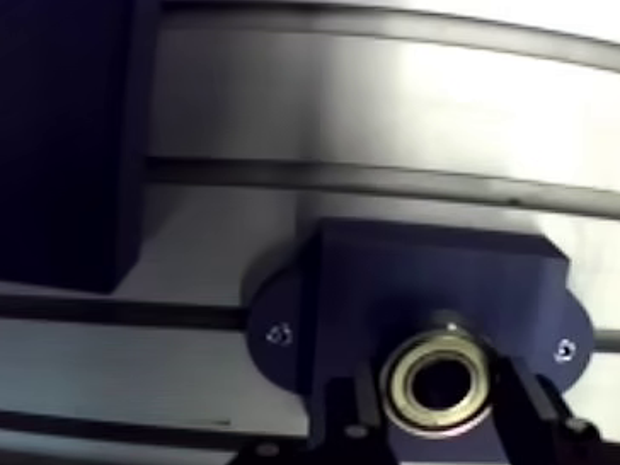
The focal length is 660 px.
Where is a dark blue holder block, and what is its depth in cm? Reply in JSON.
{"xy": [377, 275], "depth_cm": 18.6}
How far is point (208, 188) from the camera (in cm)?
20.2
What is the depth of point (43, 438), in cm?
24.1
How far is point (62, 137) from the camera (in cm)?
17.3
